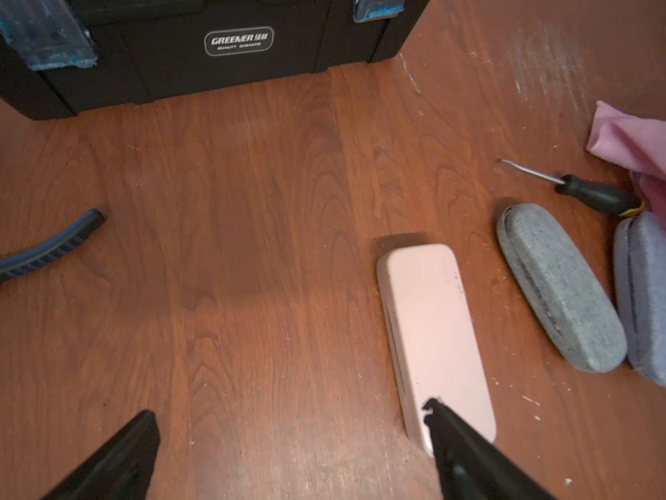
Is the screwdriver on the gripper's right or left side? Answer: right
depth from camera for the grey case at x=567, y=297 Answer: 0.256 meters
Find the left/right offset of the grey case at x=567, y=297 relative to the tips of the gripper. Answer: 0.247 meters to the right
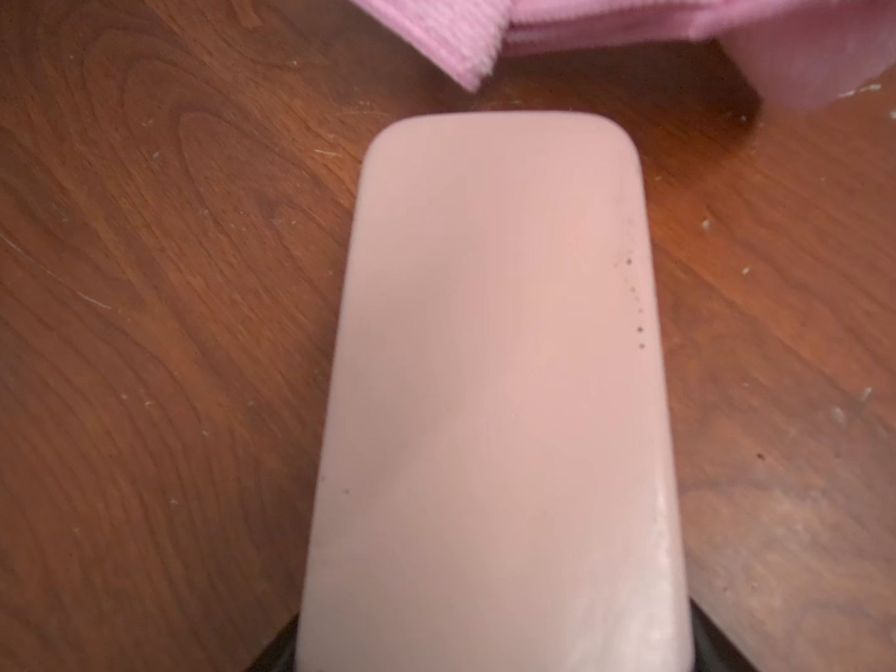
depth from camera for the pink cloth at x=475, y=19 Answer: 0.105 meters
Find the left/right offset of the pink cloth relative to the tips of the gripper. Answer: 0.006 meters to the left
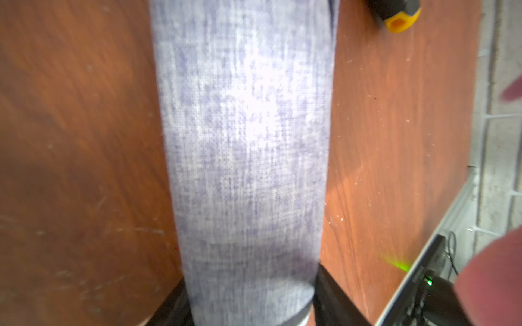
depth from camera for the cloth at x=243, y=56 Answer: 0.049 meters
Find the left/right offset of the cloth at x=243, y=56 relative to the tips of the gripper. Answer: 0.004 meters to the left
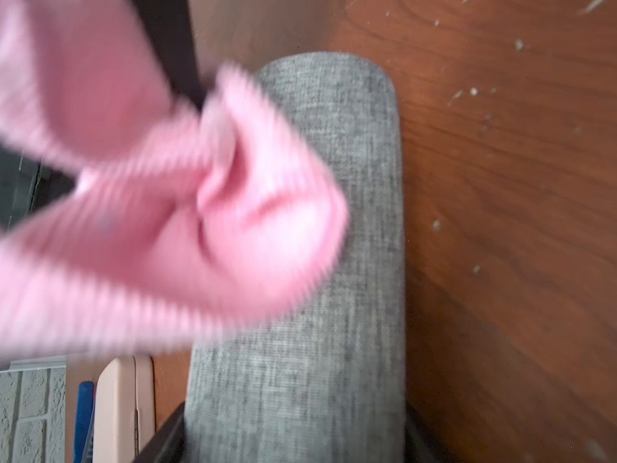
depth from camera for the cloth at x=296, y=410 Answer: 0.075 meters
